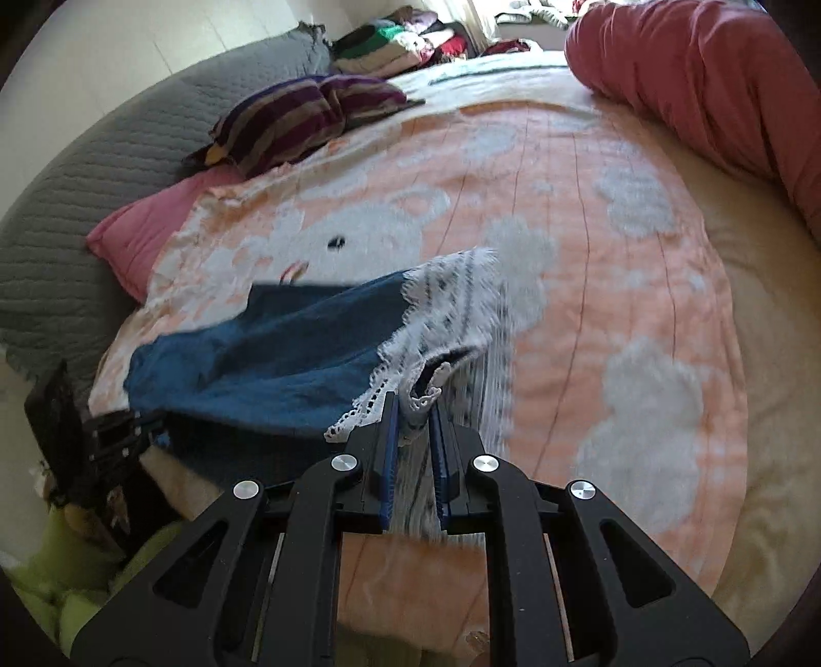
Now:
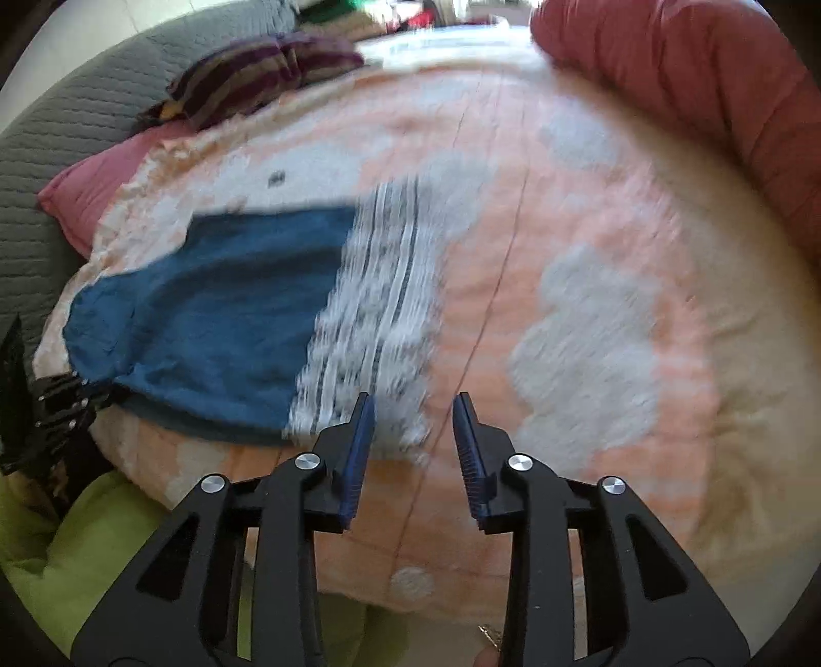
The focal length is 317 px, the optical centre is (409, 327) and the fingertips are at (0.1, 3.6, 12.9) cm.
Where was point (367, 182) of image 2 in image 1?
[429, 256]
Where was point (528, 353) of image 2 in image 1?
[591, 454]
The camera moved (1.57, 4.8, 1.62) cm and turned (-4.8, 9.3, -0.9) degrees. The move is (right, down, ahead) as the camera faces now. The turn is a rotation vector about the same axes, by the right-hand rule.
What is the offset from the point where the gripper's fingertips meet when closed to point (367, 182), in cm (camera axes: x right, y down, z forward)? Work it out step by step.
Match in image 1: (429, 256)
Lens distortion: too large to triangulate
Depth ≈ 30.2 cm
Right of the camera ≈ -4.4 cm
Down from the camera ≈ -15.0 cm
Offset = (right, down, depth) - fingertips = (-4.4, -15.0, 30.2) - (0.1, 3.6, 12.9) = (-4.5, -18.6, 17.3) cm
Between the fingers? no
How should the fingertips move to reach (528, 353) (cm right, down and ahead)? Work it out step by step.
Match in image 1: (591, 454)
Lens distortion: too large to triangulate
Depth ≈ 15.6 cm
Right of the camera ≈ 6.2 cm
Down from the camera ≈ 1.3 cm
Offset = (right, down, depth) - fingertips = (6.2, 1.3, 15.6) - (0.1, 3.6, 12.9) = (6.1, -2.3, 2.7) cm
Between the fingers? no
